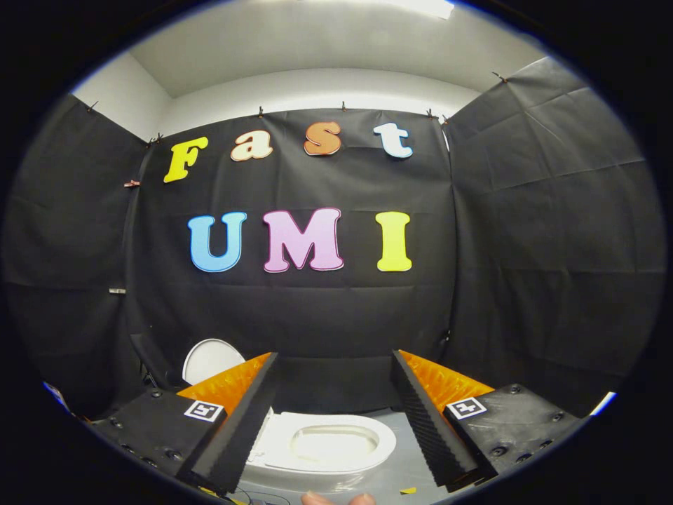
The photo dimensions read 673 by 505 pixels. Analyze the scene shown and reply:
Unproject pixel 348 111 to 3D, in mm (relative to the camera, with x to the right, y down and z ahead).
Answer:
(70, -962, 1124)

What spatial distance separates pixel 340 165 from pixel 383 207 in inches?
12.86

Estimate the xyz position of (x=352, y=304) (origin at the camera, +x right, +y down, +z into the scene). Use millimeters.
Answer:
(69, 257, 975)

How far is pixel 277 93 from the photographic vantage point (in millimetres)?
1176

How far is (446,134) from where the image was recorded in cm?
107.0

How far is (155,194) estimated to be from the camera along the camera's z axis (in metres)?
1.014

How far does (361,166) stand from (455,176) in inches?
19.89

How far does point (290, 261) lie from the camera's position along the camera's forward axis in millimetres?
1002

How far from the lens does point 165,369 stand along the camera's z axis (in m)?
0.888

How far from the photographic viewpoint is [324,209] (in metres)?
1.040

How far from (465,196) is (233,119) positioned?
1.429 meters

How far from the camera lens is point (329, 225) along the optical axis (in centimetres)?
102.9

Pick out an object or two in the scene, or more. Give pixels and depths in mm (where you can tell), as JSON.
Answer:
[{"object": "white rounded toilet lid", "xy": [209, 358], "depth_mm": 474}, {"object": "white oval toilet seat", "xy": [331, 443]}, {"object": "black cloth wall", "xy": [317, 315], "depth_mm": 964}]

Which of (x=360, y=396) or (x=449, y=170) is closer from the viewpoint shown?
(x=360, y=396)

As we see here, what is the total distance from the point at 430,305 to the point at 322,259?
565 mm

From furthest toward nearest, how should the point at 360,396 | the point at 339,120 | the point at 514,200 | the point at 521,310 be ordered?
the point at 339,120, the point at 360,396, the point at 514,200, the point at 521,310

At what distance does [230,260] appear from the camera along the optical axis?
0.991 m

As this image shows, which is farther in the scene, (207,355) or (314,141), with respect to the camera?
(314,141)
